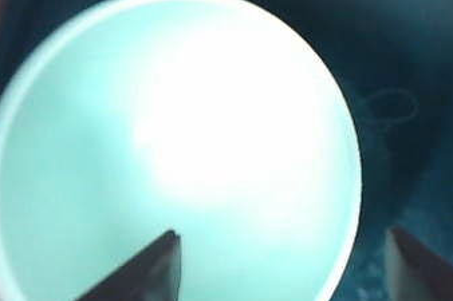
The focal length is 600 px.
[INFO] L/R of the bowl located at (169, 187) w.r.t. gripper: left
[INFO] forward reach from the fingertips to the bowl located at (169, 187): 0.107 meters
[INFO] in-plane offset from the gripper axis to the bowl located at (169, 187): left 0.045 meters, then down 0.046 meters
